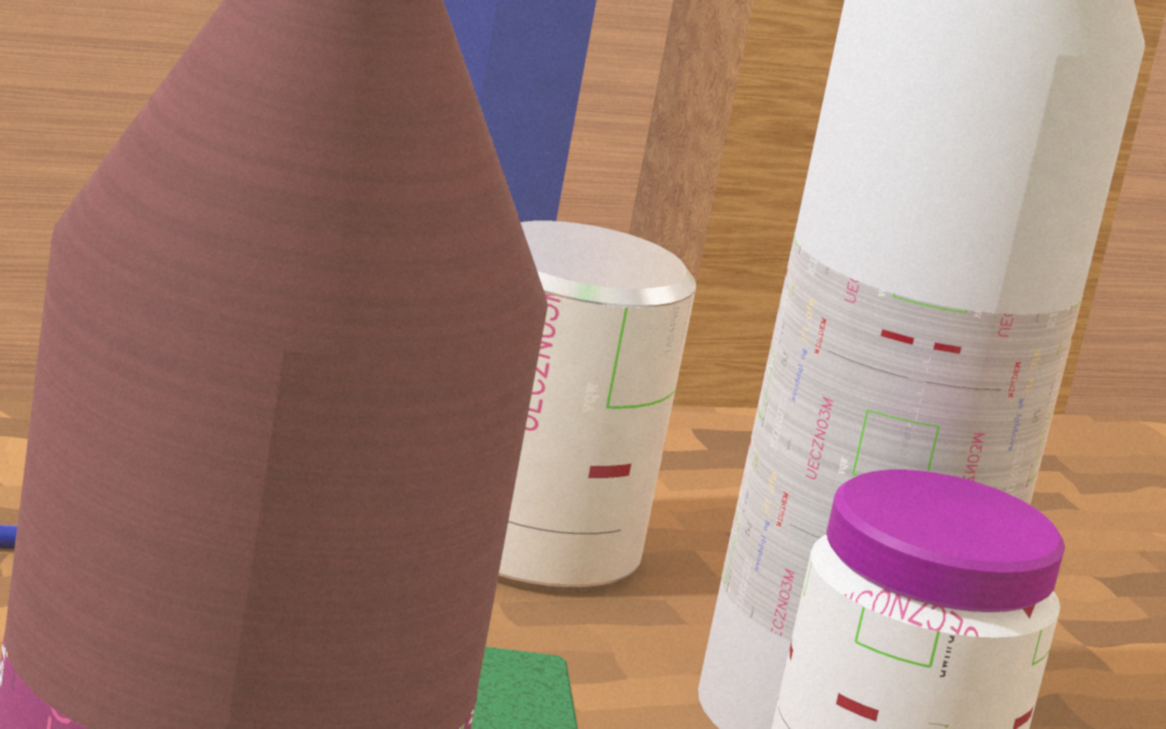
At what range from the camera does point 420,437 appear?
1.544 feet

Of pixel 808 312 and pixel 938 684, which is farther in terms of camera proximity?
pixel 808 312

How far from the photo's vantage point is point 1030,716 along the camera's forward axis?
30.93 inches

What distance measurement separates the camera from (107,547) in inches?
18.75

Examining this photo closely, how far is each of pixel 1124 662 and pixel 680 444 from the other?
20.7 cm

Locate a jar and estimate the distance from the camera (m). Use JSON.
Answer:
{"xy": [923, 609], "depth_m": 0.756}

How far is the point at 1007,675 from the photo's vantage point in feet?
2.507

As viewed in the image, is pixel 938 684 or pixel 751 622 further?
pixel 751 622

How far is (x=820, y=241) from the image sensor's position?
0.826 metres

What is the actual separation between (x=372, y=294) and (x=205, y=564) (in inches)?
2.12

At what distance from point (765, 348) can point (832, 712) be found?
1.699m

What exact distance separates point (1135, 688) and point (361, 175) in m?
0.566

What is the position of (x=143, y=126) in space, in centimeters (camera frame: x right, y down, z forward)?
(-7.5, -4.0, 47.8)

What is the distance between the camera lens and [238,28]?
0.470 meters

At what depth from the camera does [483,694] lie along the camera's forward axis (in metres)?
0.801

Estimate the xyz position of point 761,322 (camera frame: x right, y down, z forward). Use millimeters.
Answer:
(155, -37, 2454)

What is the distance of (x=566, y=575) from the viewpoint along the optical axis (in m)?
0.946

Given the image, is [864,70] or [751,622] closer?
[864,70]
